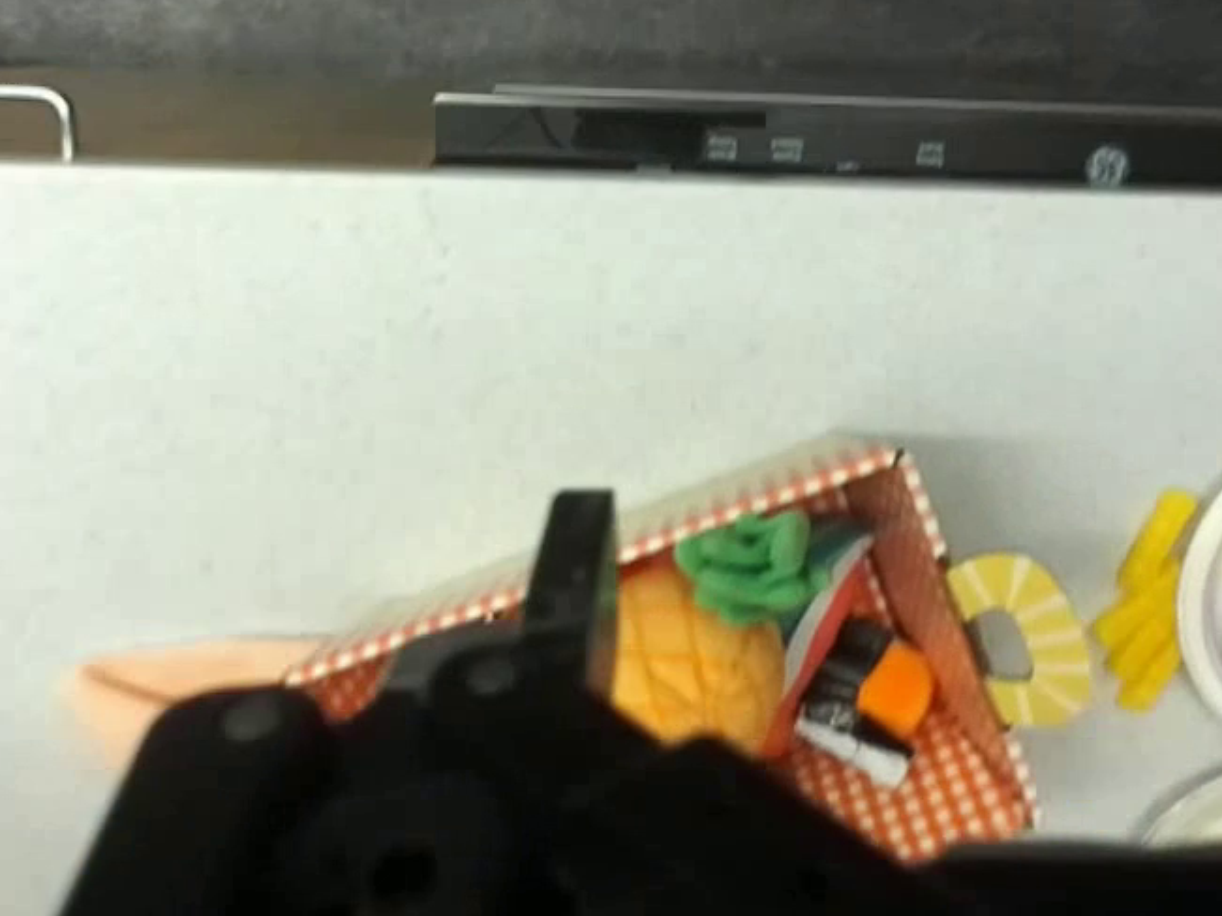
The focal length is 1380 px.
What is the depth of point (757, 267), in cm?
60.0
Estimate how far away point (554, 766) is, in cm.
10.2
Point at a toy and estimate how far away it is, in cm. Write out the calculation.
Position in the image: (1001, 582)
Edges: (994, 554), (1059, 723)
Apparent span = sqrt((1059 - 994)**2 + (723 - 554)**2) = 181 px
Actual span ~ 7.4 cm
Depth = focal length * actual span / apparent span = 1380 * 7.4 / 181 = 56.4 cm
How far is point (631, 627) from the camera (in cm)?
51.1
